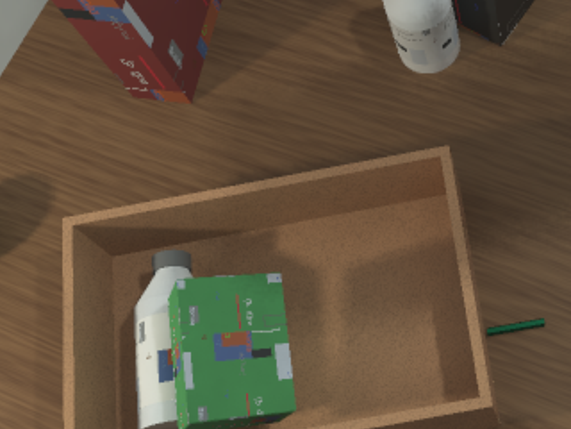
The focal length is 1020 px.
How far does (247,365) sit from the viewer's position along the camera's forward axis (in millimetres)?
718

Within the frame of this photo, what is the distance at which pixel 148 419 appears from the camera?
0.76 metres

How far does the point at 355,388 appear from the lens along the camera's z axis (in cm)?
78.6

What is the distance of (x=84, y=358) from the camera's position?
795 millimetres

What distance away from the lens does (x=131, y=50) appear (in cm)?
85.3

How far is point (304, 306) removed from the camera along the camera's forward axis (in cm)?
82.2

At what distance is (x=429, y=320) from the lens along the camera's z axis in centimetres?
79.0
